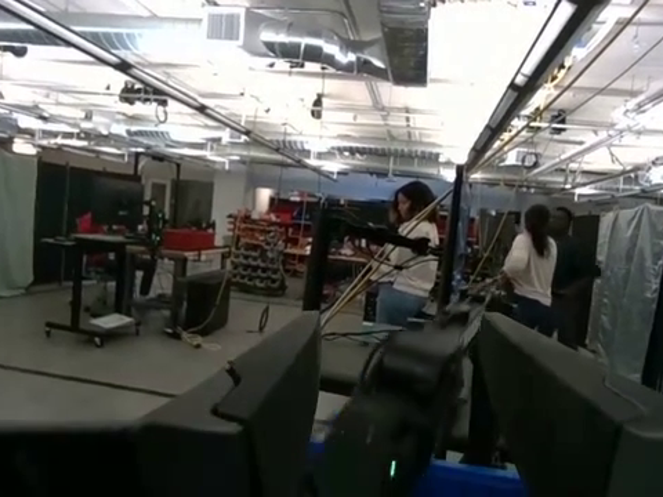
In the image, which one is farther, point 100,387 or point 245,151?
point 245,151

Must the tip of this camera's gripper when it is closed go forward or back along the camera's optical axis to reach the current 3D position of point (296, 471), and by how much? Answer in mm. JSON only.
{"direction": "back", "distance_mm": 26}

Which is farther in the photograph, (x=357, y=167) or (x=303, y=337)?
(x=357, y=167)

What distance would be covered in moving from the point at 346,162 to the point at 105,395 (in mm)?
3675

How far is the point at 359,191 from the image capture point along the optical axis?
564.2cm

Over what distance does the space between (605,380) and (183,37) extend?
13.331 ft

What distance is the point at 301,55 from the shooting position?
357.6 centimetres

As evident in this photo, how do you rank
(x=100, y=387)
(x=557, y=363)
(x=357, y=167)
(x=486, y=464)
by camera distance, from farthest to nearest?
(x=357, y=167) > (x=100, y=387) > (x=486, y=464) > (x=557, y=363)

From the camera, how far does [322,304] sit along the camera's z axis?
115.9 cm

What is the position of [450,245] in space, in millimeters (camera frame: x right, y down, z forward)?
(274, -8, 1009)

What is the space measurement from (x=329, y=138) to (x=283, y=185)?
0.83 metres

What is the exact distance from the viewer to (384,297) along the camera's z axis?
9.327 feet

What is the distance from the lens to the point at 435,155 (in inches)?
209.50

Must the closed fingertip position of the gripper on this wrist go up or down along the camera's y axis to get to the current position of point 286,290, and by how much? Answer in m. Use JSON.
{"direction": "down", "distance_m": 0.524}

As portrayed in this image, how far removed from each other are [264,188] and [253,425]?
19.057ft

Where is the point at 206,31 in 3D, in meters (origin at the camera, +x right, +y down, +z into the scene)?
(-0.940, -1.645, 3.451)

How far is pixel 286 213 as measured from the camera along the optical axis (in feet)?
18.96

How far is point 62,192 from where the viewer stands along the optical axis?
5000 millimetres

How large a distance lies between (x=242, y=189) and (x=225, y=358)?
2499 mm

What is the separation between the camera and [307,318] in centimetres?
10.0

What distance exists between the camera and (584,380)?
0.220ft

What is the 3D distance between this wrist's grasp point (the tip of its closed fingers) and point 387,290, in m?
2.78

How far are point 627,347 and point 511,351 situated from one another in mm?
4465

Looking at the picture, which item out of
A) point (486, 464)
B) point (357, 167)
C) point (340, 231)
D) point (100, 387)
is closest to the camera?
point (486, 464)

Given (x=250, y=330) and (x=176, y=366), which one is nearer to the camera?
(x=176, y=366)

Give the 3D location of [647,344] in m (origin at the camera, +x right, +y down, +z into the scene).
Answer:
(2.528, 0.770, 3.384)

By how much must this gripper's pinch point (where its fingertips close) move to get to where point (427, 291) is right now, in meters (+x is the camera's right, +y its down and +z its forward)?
(0.588, 0.254, 2.672)
